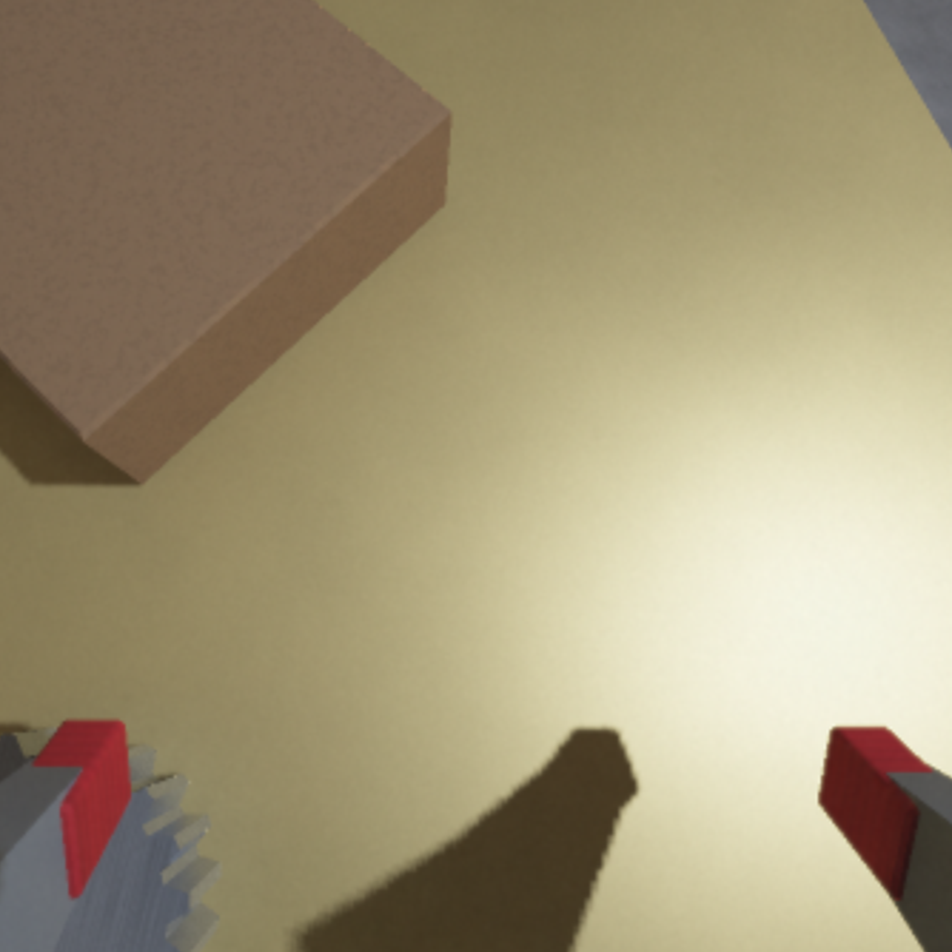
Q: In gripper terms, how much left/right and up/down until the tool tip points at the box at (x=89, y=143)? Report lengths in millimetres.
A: left by 61, then up by 79
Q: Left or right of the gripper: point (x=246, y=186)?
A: left
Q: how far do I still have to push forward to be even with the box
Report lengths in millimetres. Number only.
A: 55
